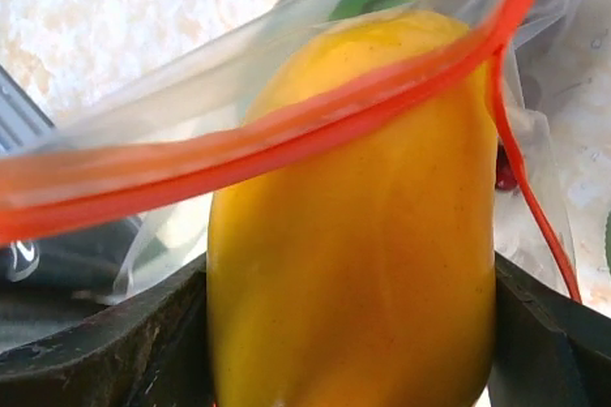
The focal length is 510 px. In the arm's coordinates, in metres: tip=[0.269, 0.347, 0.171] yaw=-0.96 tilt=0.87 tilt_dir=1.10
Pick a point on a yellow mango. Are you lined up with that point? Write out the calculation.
Yellow mango: pixel (351, 278)
Where the gripper would land, going straight down: (495, 190)
Gap right in the picture ≈ 0.025 m, after correcting for the viewing angle (in raw pixels, the point is left of the landing spot)
Gap up in the picture ≈ 0.010 m, after correcting for the viewing angle (in raw pixels, the point is below the landing spot)
Picture right, in the arm's axes = (cos(yaw), sin(yaw)) = (cos(-0.96), sin(-0.96)) = (0.574, -0.819)
Picture up, in the arm's axes = (-sin(yaw), cos(yaw)) = (0.819, 0.574)
Move = gap right × picture right + gap up × picture up = 0.025 × (0.574, -0.819) + 0.010 × (0.819, 0.574) = (0.023, -0.015) m
New position = tip + move = (0.269, 0.347) + (0.023, -0.015) = (0.292, 0.332) m
Distance to move = √(0.023² + (-0.015)²) = 0.027 m
Lined up (within 0.02 m)? 0.027 ≥ 0.02, so no
